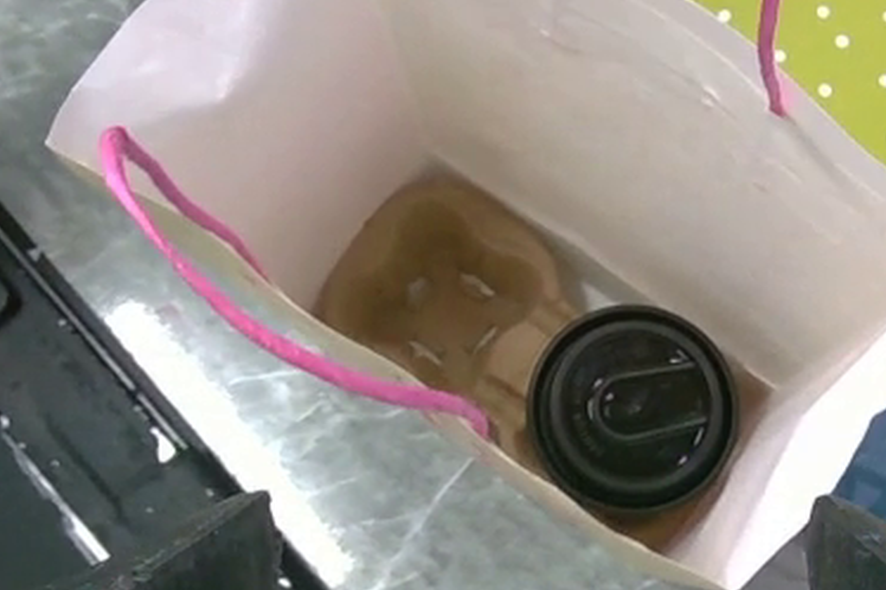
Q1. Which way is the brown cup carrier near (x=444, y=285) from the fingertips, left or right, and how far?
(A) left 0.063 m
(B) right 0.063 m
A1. (A) left 0.063 m

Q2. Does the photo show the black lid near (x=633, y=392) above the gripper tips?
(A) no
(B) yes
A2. (B) yes

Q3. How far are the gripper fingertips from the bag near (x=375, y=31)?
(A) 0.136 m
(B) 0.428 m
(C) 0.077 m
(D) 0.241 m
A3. (D) 0.241 m

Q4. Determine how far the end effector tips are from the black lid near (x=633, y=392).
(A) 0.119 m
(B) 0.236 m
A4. (B) 0.236 m

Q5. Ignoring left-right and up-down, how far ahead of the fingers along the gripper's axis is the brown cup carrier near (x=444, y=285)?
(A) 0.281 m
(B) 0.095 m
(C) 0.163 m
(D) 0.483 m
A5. (A) 0.281 m

